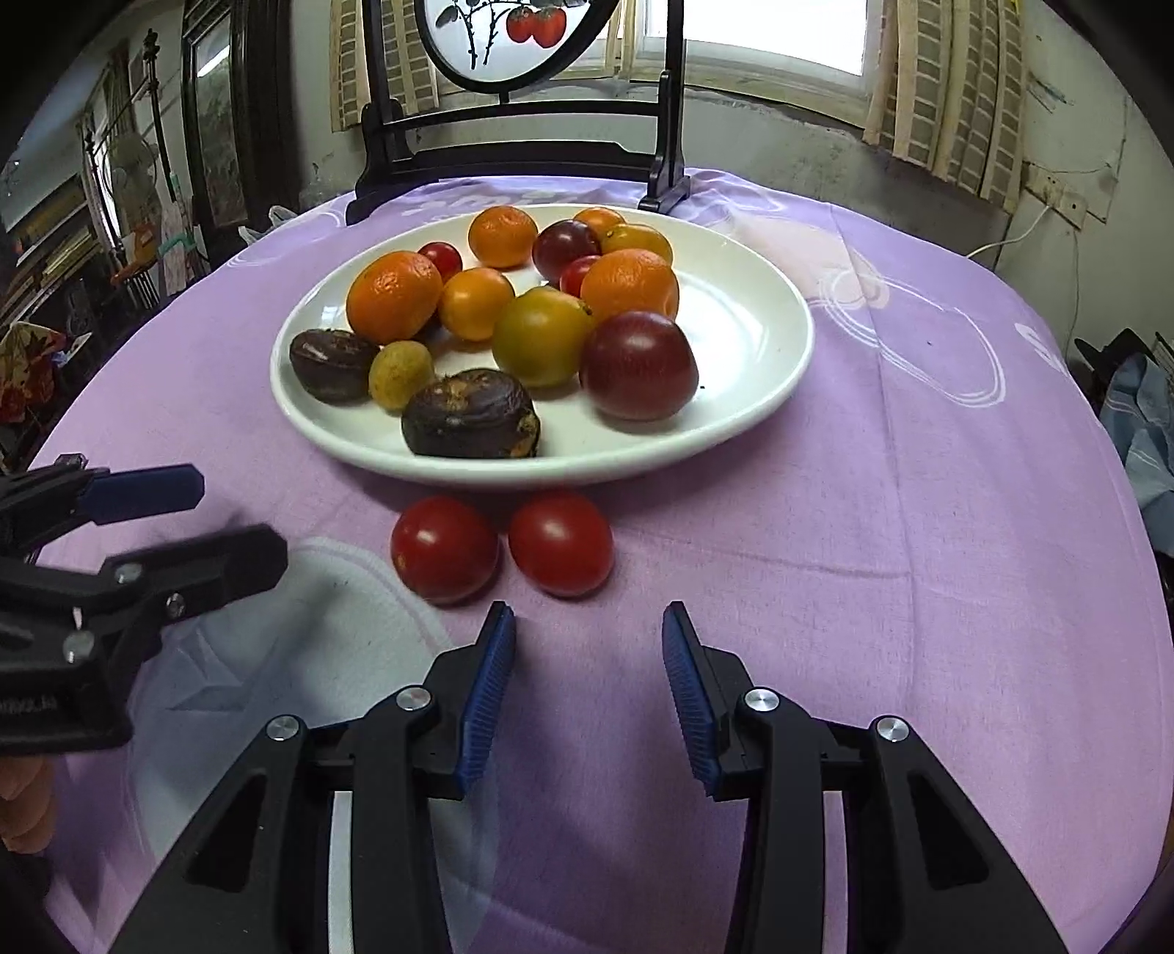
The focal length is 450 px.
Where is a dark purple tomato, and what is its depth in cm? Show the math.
Pixel: (637, 365)
Edges: (580, 366), (696, 366)
Span in the image = 696 - 580 = 116 px
Real span: about 3.9 cm
Depth = focal length * real span / span in the image = 450 * 3.9 / 116 = 15.1 cm
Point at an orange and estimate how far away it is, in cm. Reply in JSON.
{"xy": [393, 296], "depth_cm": 15.3}
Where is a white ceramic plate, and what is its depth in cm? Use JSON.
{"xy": [743, 316], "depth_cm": 20.9}
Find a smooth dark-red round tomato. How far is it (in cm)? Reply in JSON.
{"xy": [446, 548], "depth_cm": 11.5}
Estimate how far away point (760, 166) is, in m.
0.728
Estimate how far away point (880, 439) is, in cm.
17.2
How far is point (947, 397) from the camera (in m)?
0.185
